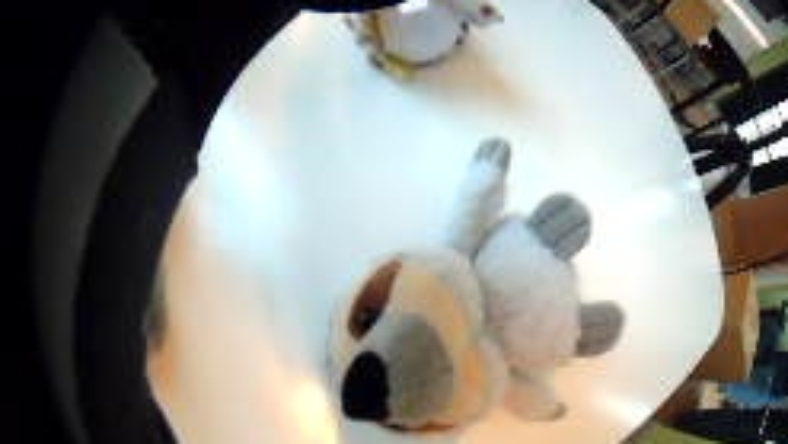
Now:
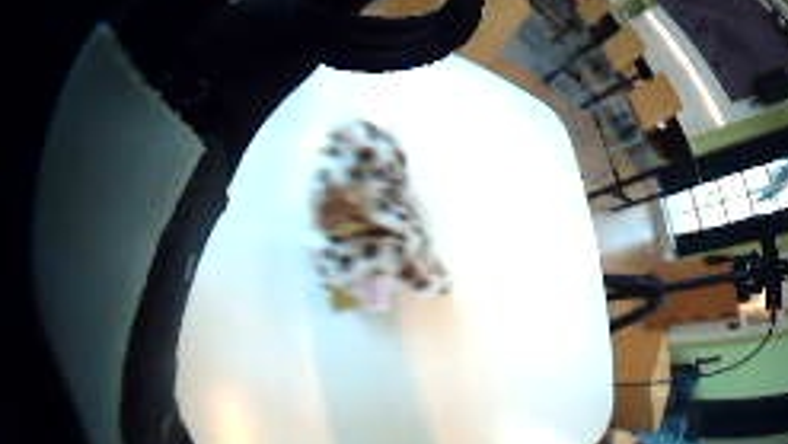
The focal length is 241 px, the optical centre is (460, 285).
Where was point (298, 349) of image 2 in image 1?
[328, 119]
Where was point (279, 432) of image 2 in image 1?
[282, 222]
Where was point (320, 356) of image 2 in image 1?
[354, 122]
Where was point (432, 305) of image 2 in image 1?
[493, 84]
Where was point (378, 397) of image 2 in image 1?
[429, 166]
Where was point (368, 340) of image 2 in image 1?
[415, 105]
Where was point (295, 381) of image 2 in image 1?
[317, 152]
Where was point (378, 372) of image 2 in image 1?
[428, 136]
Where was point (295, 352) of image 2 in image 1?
[323, 123]
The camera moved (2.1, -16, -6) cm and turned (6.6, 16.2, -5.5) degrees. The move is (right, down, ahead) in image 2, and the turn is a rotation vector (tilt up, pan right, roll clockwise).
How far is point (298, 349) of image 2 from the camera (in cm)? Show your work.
Match in image 1: (328, 119)
Lens distortion: too large to triangulate
Depth ≈ 17.1 cm
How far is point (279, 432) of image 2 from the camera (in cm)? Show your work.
Match in image 1: (282, 222)
Lens distortion: too large to triangulate
Depth ≈ 14.9 cm
